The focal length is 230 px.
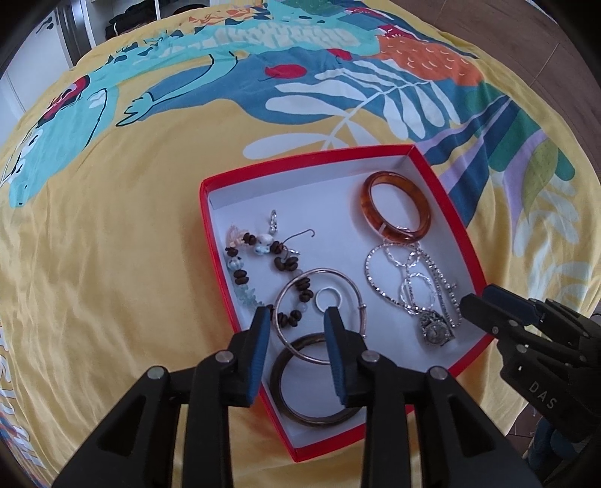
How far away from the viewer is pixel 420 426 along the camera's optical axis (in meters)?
0.06

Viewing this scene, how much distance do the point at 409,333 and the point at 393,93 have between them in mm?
338

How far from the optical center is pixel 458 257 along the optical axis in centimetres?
18.2

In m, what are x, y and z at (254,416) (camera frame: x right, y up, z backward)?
(-0.031, -0.118, -0.134)

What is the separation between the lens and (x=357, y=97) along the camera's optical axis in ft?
0.82

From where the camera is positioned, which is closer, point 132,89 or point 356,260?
point 356,260

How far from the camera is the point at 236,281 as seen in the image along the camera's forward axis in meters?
0.16

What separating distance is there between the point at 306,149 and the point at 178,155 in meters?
0.13

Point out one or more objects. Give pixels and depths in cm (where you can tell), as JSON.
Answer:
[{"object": "small white ring", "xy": [327, 300]}, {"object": "yellow cloth", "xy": [113, 244], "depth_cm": 16.4}, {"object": "amber bangle", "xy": [396, 206]}, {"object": "wristwatch", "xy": [436, 330], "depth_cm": 16.4}, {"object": "thin metal bangle", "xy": [351, 290]}, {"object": "dark brown bangle", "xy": [280, 394]}]

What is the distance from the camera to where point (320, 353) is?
6.23 inches

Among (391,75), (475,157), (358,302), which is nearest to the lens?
(358,302)

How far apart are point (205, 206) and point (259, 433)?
17.0 cm

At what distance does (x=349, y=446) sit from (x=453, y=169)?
0.32m

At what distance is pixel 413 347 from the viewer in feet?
0.55

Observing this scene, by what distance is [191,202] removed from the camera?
18.2 cm

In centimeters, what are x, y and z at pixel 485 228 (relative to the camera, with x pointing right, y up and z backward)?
(22.4, 3.0, -20.7)

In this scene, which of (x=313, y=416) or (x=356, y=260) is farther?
(x=356, y=260)

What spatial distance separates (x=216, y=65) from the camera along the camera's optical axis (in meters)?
0.26
